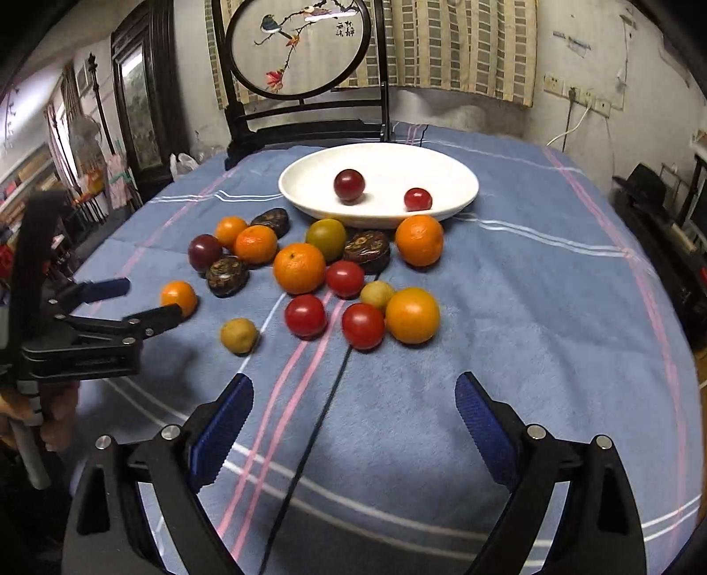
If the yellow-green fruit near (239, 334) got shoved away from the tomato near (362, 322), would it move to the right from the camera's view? No.
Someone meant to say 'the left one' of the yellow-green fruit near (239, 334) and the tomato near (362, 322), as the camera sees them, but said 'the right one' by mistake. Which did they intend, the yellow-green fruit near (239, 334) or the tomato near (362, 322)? The yellow-green fruit.
